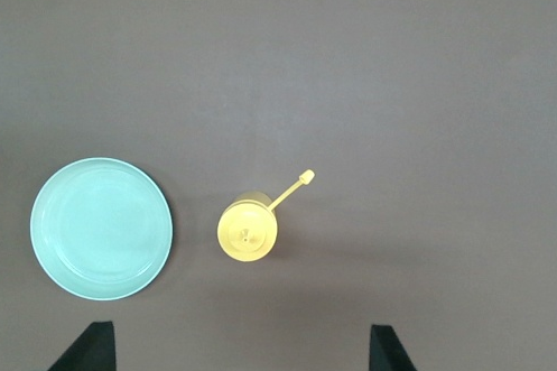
### What is the projected distance from the fingertips to the mustard bottle at (247, 229) along the approach direction, in m? Leave out the unit.
0.28

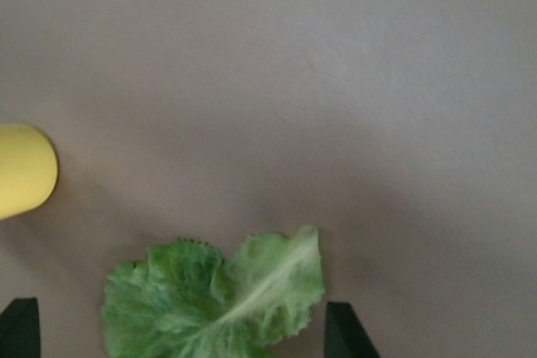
### What is the projected distance from the fingertips to the leaf at (213, 322) along the approach direction, in m? Leave out the unit.
0.13

